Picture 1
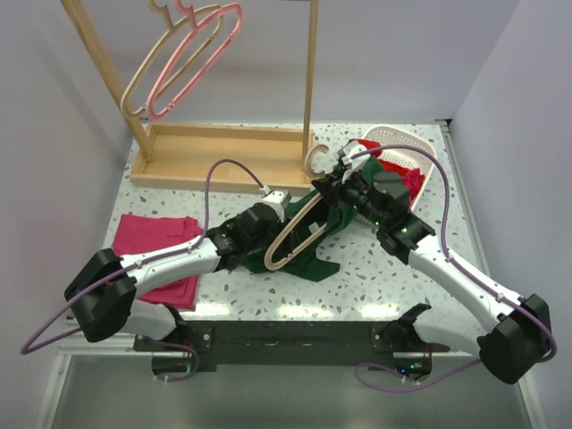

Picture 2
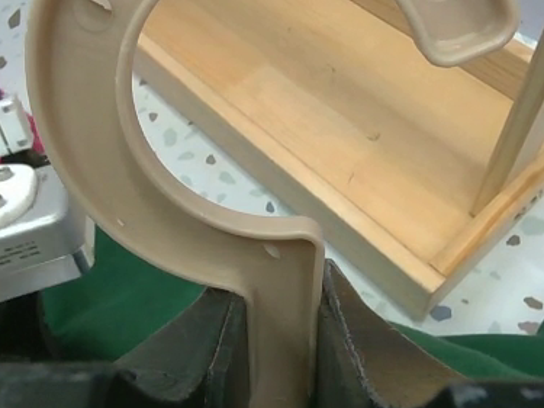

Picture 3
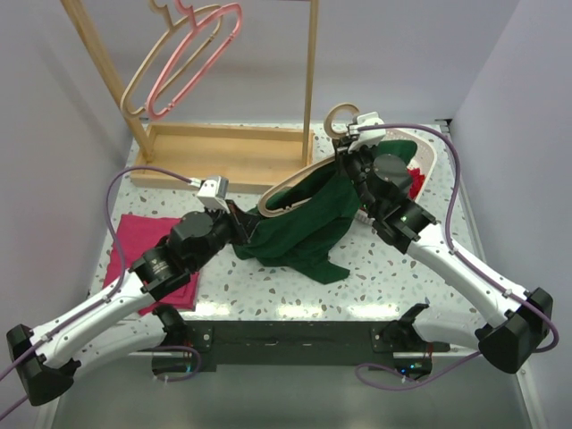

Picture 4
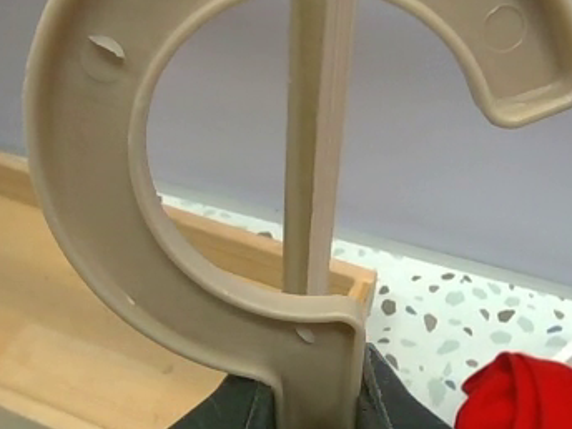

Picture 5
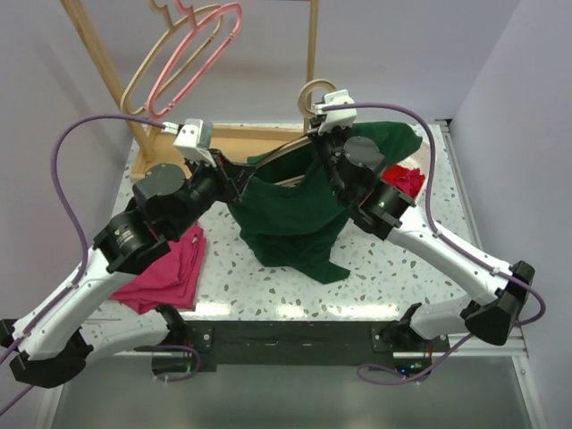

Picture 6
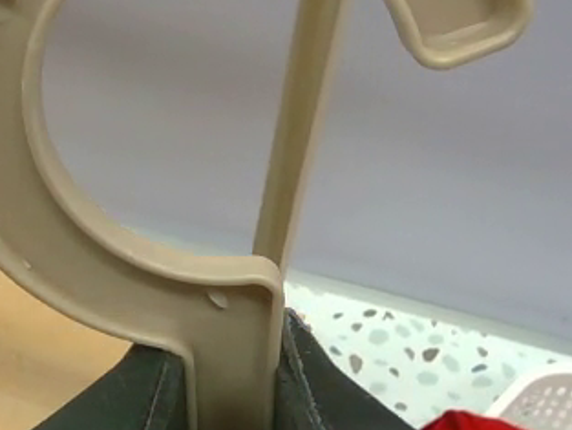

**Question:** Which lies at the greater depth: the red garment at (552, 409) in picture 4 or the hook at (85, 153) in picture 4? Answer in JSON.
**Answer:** {"estimate": "red garment"}

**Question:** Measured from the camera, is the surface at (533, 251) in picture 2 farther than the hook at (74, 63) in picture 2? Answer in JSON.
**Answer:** {"estimate": true}

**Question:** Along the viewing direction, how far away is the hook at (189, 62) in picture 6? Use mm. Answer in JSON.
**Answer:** {"estimate_mm": 623}

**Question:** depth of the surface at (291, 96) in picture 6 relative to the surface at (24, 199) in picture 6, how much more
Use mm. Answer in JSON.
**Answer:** {"estimate_mm": 223}

